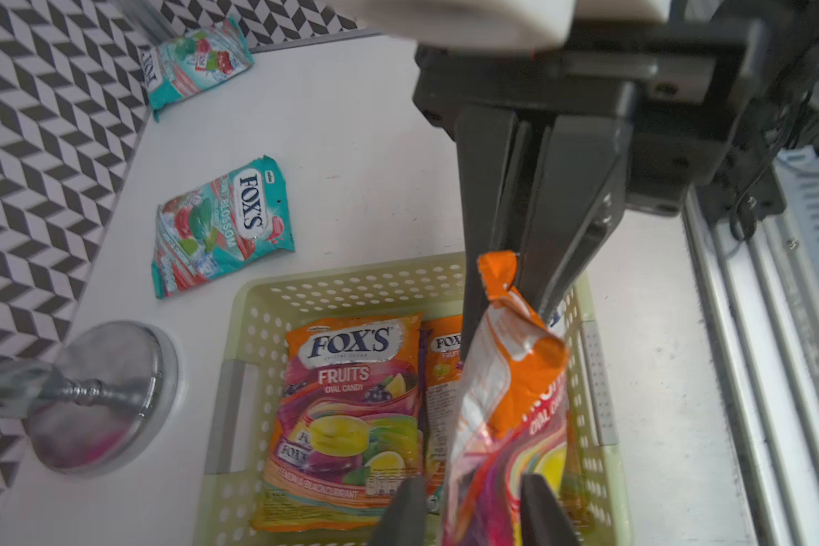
Input: Pick whichever of the basket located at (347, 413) and the orange candy bag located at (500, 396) is closer to the fingertips.
Output: the orange candy bag
